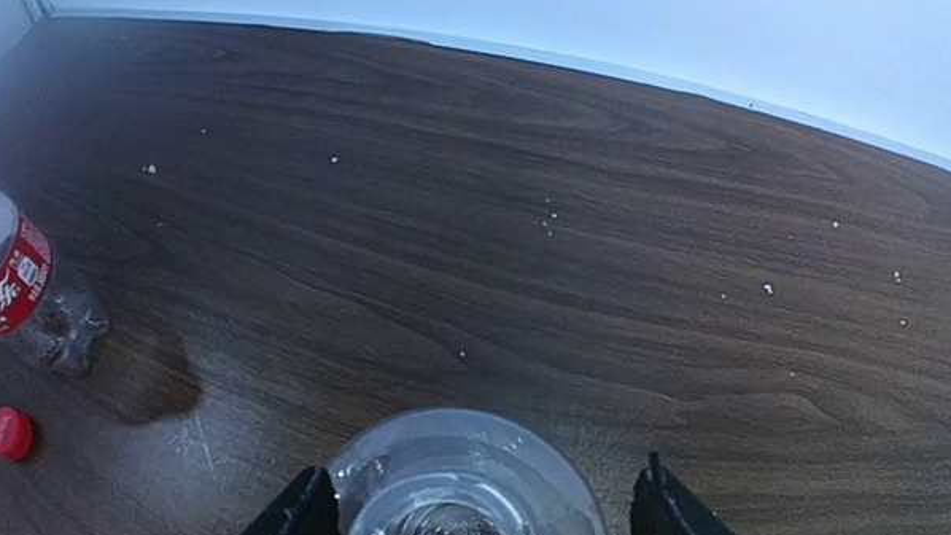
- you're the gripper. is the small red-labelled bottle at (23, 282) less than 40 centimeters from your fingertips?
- yes
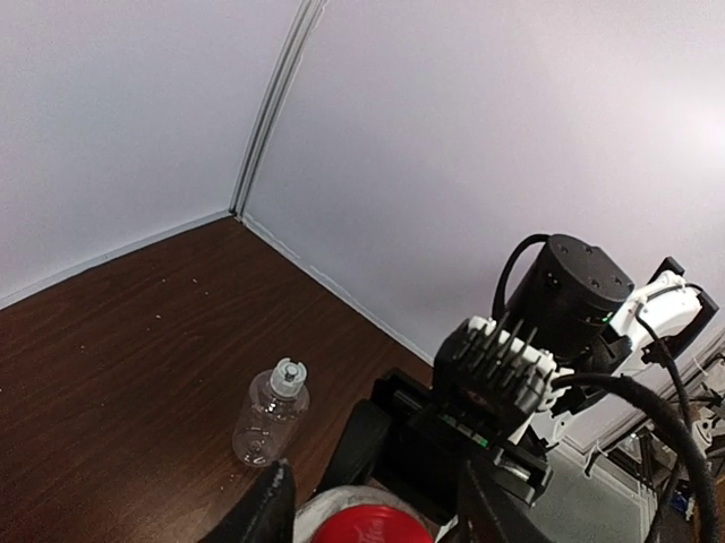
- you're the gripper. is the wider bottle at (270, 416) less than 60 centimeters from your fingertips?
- yes
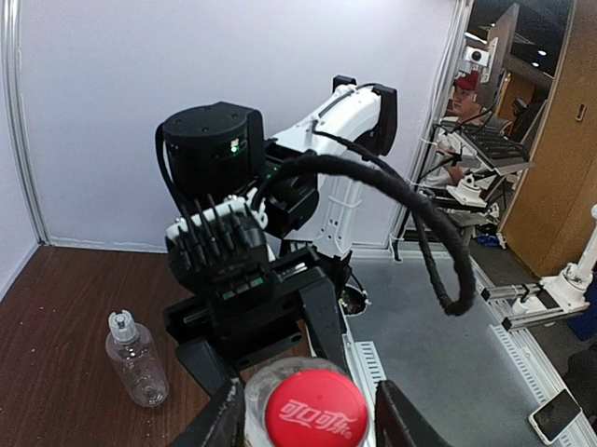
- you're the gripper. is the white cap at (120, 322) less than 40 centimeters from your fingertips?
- yes
